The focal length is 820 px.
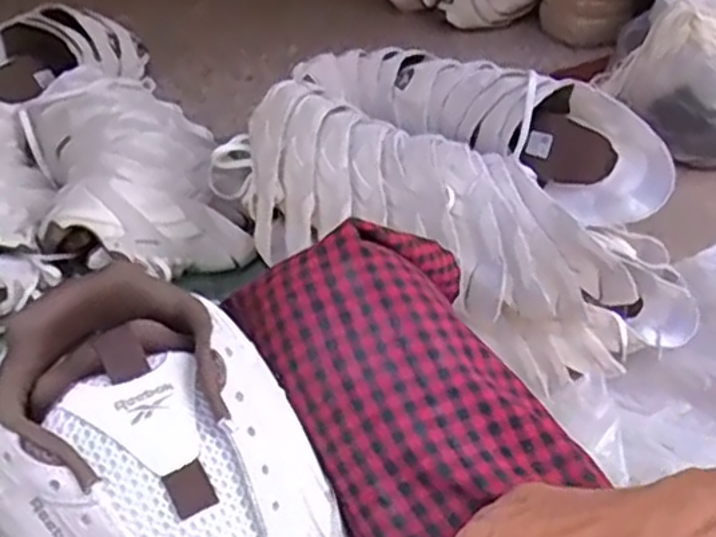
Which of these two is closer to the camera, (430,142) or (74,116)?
(430,142)

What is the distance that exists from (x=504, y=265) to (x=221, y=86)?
0.800m

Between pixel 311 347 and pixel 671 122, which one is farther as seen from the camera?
pixel 671 122

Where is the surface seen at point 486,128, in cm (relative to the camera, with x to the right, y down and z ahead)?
(14.1, -15.2, 89.4)

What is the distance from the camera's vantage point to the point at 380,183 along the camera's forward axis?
816 millimetres

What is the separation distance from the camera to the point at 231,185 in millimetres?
1036

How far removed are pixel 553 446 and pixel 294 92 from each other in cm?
60.7

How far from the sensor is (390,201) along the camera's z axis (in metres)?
0.810

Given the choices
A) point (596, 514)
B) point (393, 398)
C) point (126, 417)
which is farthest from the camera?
point (393, 398)

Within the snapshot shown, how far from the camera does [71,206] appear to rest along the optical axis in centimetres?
92.5

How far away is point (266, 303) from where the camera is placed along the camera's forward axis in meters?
0.400

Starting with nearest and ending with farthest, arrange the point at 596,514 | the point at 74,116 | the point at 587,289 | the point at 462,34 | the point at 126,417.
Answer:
the point at 596,514 → the point at 126,417 → the point at 587,289 → the point at 74,116 → the point at 462,34

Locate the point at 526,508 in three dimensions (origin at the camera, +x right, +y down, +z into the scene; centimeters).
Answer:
(6.2, 8.9, 29.6)

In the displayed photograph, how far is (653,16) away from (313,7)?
701mm

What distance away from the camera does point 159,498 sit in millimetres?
315

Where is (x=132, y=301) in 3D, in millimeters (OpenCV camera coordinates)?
(-93, 14, 357)

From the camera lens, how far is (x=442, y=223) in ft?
2.567

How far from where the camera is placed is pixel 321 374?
0.371 m

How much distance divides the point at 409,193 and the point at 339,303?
1.428 ft

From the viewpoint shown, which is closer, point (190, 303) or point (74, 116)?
point (190, 303)

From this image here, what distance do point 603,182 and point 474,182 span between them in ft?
0.631

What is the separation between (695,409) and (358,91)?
1.748 feet

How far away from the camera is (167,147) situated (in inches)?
39.70
